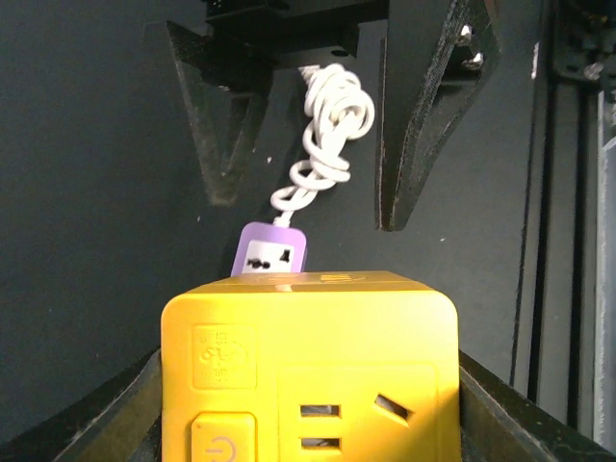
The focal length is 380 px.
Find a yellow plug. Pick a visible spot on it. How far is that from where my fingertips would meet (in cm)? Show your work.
Where the fingertips would meet: at (311, 364), depth: about 9.6 cm
Yellow plug: at (315, 366), depth: about 7.2 cm
Forward = object depth - fingertip depth = 7.2 - 9.6 = -2.4 cm
Right of the fingertips: about 0.1 cm
Down from the fingertips: about -0.8 cm
Distance = sqrt(forward^2 + right^2 + down^2) = sqrt((-2.4)^2 + 0.1^2 + (-0.8)^2) = 2.5 cm
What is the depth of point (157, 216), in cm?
31.5
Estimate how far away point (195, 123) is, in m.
0.16
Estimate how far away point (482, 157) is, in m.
0.33
